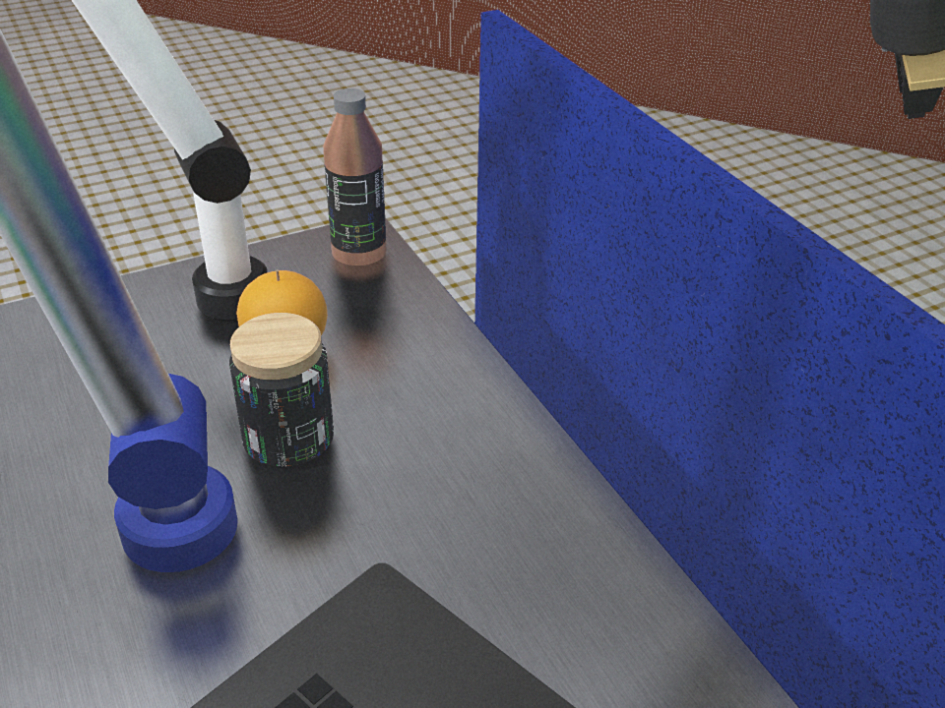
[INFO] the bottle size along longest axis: 17.8 cm
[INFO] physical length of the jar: 12.2 cm
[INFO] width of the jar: 7.2 cm
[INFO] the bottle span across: 5.4 cm
